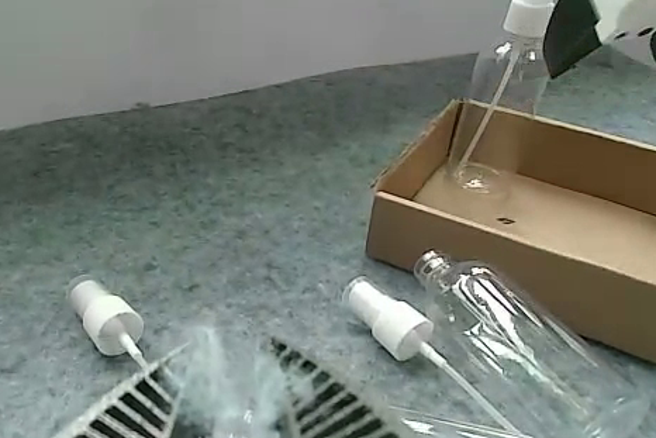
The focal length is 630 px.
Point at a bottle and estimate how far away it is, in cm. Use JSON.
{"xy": [510, 79], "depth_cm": 36.4}
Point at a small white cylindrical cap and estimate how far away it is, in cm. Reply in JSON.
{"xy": [531, 9], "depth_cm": 34.4}
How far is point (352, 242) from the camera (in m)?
0.363
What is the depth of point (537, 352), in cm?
29.5
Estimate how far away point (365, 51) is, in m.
0.568
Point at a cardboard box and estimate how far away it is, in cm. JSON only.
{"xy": [590, 231], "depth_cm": 38.0}
